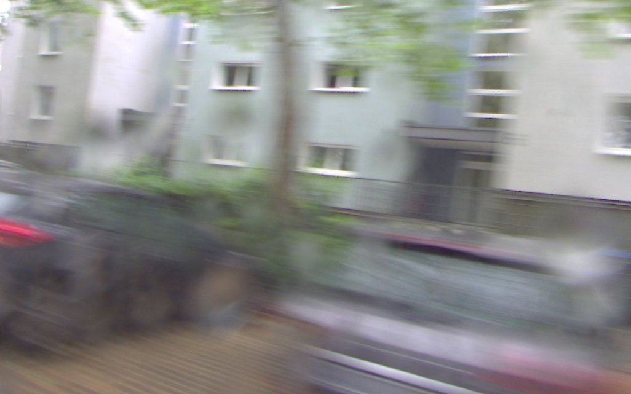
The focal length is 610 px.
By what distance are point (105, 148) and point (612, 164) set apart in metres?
19.7

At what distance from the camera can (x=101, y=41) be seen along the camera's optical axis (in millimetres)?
25204

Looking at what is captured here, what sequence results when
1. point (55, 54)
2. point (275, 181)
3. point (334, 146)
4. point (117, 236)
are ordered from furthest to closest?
point (55, 54)
point (334, 146)
point (275, 181)
point (117, 236)

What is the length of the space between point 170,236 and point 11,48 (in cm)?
2830

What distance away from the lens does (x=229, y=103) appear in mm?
23020

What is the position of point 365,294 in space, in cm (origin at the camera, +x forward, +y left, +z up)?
(297, -24, -46)

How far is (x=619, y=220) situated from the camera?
1294cm

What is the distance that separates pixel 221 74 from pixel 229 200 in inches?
352

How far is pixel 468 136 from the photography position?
18.1 meters

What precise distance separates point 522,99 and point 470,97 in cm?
455

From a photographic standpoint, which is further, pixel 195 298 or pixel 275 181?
pixel 275 181

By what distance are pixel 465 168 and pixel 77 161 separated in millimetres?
15494

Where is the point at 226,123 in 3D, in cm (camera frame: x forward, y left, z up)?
(2298, 334, 266)

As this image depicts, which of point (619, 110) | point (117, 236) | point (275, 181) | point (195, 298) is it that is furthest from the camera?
point (619, 110)

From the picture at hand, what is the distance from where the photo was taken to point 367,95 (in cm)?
1992

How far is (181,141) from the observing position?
79.0 feet

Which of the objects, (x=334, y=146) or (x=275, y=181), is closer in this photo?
(x=275, y=181)

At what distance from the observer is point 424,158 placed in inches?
822

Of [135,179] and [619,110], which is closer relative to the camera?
[619,110]

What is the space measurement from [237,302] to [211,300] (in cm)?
61

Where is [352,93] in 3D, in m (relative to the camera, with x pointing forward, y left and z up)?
(20.22, -1.23, 3.30)

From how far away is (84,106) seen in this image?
25173 mm

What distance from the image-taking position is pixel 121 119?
86.3 feet
